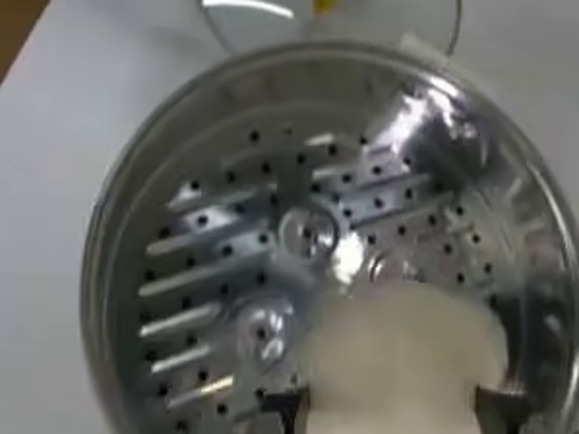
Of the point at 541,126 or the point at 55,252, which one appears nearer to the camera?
the point at 55,252

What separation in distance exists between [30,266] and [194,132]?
20.8 centimetres

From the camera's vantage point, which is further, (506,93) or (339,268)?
(506,93)

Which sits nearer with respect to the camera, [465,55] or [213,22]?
[213,22]

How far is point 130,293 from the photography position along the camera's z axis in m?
0.387

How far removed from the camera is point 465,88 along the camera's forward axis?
1.334 ft

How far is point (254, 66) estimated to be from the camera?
0.379m

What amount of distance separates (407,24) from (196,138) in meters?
0.352

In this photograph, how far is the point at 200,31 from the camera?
631mm

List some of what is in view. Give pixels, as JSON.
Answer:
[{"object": "pale bun", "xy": [397, 359]}]

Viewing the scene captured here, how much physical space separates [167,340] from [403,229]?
0.569 feet

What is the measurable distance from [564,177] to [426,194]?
0.295 m

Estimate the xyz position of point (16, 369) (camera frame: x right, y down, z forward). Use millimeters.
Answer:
(-206, 116, 507)

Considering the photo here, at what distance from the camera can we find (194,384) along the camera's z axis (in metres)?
0.382

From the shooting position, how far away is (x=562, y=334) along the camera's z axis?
1.283 ft

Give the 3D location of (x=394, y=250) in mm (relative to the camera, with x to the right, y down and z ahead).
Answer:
(72, 23, 434)

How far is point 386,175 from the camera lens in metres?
0.450

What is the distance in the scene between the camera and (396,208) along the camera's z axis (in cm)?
44.5
